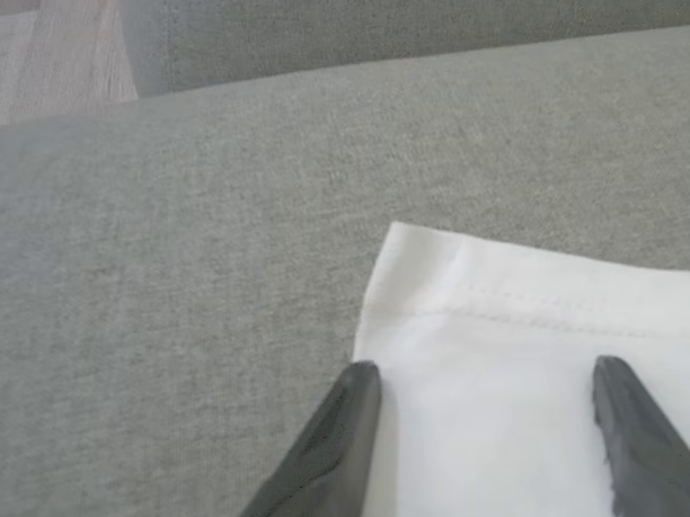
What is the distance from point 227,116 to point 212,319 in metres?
0.078

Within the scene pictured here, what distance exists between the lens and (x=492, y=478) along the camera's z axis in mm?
84

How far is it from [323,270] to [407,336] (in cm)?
2.5

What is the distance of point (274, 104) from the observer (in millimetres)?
177

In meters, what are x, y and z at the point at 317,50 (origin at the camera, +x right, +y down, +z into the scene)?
(-0.012, -0.104, 0.301)

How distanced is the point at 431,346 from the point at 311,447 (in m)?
0.032

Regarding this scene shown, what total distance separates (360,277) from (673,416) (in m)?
0.067

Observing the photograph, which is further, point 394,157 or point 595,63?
point 595,63

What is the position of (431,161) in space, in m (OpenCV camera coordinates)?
(0.021, -0.024, 0.139)

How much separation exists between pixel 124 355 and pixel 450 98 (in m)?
0.107

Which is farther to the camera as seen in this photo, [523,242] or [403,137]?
[403,137]

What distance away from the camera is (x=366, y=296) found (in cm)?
11.5

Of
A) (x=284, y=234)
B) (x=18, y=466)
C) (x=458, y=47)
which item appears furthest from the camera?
(x=458, y=47)

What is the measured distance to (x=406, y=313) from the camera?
11.1 centimetres

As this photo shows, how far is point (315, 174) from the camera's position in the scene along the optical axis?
144 millimetres

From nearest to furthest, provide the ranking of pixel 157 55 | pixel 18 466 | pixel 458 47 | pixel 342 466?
pixel 342 466, pixel 18 466, pixel 458 47, pixel 157 55

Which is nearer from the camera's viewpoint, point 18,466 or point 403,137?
point 18,466

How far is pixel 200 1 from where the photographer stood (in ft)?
1.005

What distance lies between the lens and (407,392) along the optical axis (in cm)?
9.9

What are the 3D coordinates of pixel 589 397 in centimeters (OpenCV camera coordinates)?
(4.3, 2.4, 9.0)

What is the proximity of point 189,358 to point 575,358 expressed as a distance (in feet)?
0.240

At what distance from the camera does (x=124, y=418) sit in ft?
0.353

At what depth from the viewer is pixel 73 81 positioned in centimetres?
83.3
